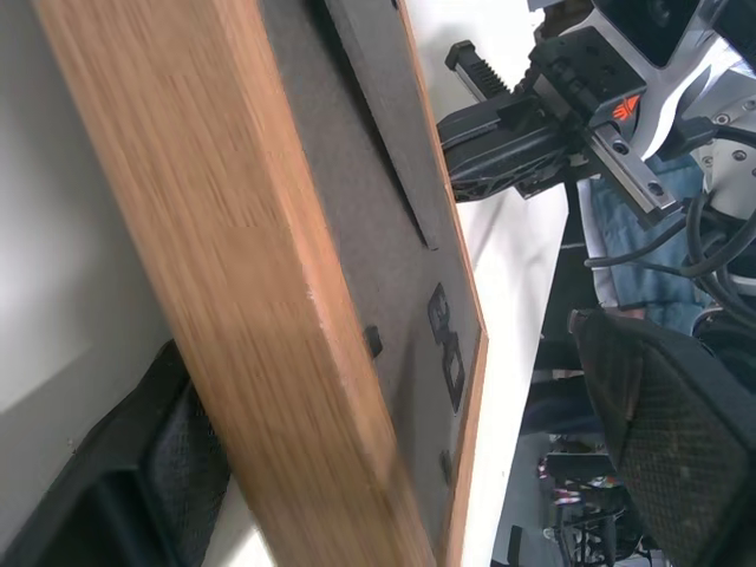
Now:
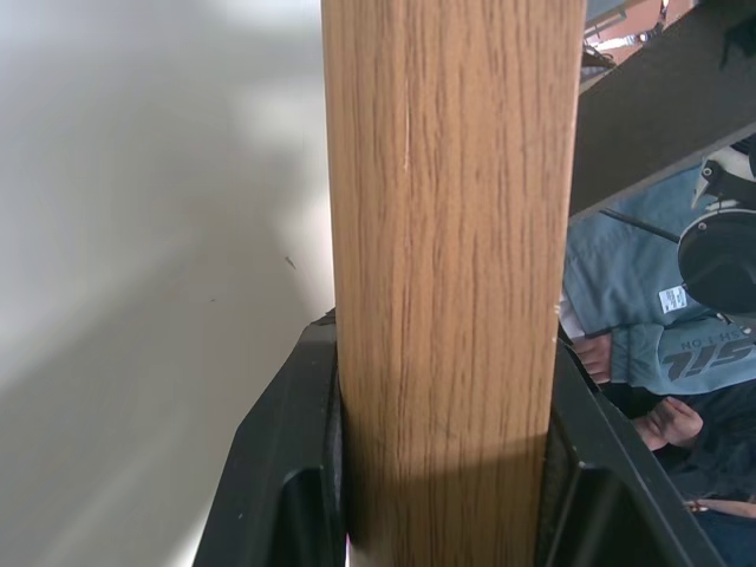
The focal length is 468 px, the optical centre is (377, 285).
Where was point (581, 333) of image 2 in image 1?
[615, 304]
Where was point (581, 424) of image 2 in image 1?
on the gripper
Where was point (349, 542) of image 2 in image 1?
out of view
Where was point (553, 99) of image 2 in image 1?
moved
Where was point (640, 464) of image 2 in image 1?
on the gripper
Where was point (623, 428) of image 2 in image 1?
on the gripper
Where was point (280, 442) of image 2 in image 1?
on the gripper
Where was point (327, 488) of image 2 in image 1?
on the gripper
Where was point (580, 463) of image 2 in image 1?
on the gripper
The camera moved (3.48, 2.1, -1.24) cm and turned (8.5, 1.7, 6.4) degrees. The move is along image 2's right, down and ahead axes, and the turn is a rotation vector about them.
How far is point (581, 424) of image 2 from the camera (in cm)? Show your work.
Match in image 1: it moves with the camera, so can't triangulate
Depth by eye ≈ 6.0 cm
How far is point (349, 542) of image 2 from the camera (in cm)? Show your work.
Match in image 1: out of view, so can't triangulate
Depth by eye ≈ 7.1 cm
